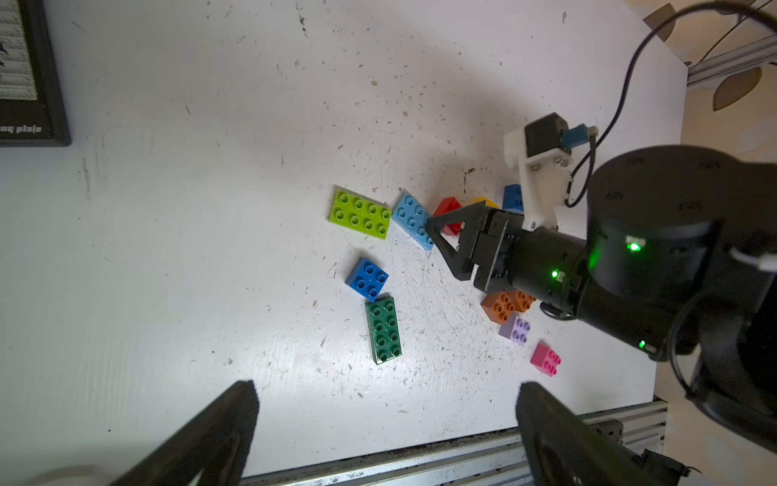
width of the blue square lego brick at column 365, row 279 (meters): 0.036
